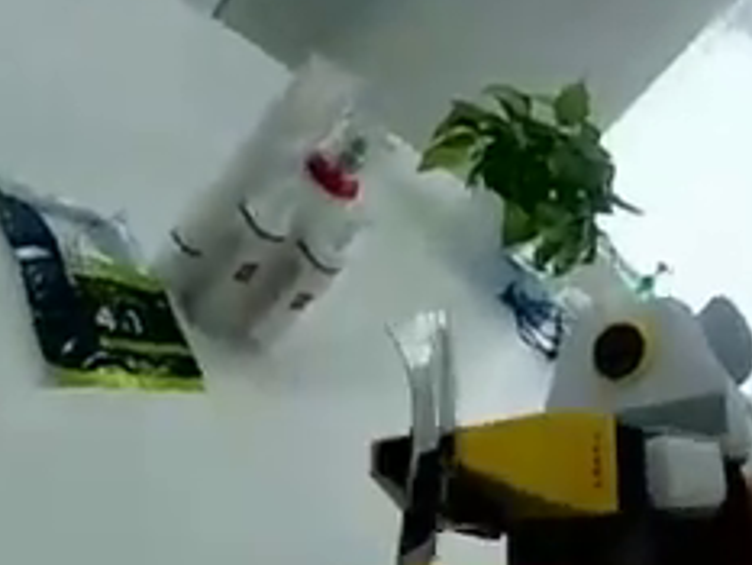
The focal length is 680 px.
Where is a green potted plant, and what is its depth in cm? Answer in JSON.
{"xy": [527, 146], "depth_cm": 116.6}
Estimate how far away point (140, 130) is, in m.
0.602
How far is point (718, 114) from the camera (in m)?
2.399
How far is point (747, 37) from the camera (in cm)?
237.5
